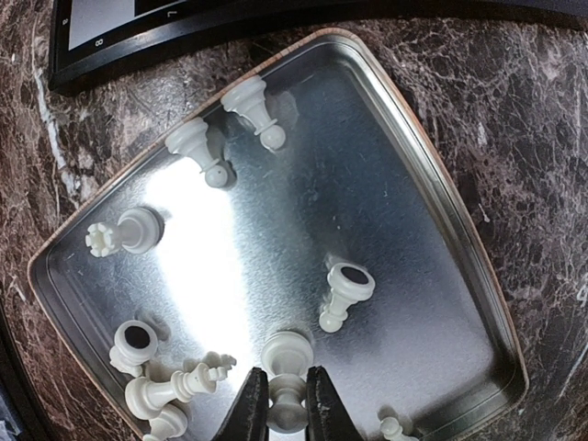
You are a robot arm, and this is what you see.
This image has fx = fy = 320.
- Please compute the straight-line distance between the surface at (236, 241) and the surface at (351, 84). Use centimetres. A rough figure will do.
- Close to 7 cm.
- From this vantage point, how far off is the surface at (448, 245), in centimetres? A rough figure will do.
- Roughly 10 cm.
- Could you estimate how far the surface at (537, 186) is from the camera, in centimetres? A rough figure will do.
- Maybe 10 cm.
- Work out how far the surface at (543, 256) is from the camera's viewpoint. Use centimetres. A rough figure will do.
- 10 cm from the camera.
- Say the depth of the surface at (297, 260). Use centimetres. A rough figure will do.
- Maybe 11 cm.
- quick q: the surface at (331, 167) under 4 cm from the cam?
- no
